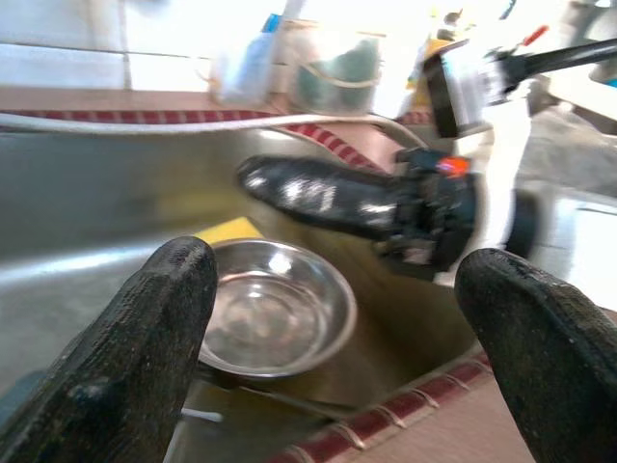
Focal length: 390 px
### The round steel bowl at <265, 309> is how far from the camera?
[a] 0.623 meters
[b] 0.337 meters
b

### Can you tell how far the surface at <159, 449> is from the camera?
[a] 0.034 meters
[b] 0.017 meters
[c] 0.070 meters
c

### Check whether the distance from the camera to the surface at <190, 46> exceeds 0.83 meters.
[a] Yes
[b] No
b

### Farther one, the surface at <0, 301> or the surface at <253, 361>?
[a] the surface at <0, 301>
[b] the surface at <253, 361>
a

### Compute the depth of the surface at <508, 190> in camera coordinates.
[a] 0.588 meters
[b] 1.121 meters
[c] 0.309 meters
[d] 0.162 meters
d

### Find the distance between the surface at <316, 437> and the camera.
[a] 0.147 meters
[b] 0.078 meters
a

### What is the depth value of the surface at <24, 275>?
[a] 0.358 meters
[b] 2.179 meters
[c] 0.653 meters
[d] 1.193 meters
a

